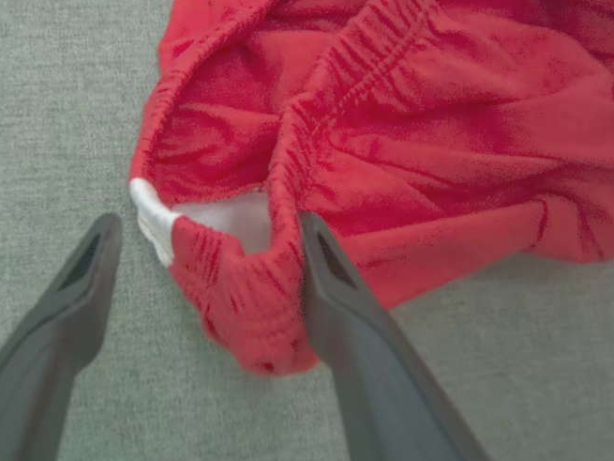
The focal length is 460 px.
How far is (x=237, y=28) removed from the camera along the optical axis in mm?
147

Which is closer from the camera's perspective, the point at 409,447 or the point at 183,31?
the point at 409,447

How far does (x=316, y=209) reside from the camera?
12.9 cm

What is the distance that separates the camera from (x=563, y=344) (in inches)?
6.49

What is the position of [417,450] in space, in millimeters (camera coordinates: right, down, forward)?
(15, 30, 66)

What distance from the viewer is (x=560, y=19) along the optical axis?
6.54 inches

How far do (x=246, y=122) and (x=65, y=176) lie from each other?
5.9 cm

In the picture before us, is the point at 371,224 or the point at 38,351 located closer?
the point at 38,351

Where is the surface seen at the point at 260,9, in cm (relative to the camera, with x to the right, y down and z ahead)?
(-1.5, -7.5, 15.0)

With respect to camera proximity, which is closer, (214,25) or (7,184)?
(7,184)

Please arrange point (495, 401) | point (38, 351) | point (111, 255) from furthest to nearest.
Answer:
point (495, 401), point (111, 255), point (38, 351)

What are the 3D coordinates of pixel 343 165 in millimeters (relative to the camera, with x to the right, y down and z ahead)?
(10, -19, 137)

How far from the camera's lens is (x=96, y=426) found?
0.111 m

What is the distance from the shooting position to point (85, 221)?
127mm

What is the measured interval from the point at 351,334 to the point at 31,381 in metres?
0.052

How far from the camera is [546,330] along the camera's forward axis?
0.164 meters

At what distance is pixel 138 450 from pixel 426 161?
113 mm

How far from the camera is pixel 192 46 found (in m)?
0.144

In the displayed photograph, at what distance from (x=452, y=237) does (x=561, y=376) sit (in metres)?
0.066

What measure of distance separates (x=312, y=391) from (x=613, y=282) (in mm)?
117

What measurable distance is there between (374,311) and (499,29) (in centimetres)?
11.9

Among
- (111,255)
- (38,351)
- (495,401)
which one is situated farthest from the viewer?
(495,401)

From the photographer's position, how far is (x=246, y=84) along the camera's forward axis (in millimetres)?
147
